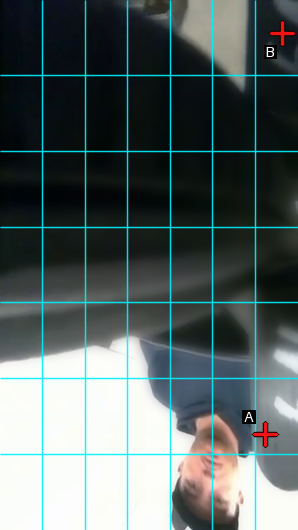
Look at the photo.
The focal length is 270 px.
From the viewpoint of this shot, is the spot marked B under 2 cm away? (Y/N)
N.
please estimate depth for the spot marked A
About 3.5 cm.
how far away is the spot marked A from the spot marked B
About 5.4 cm.
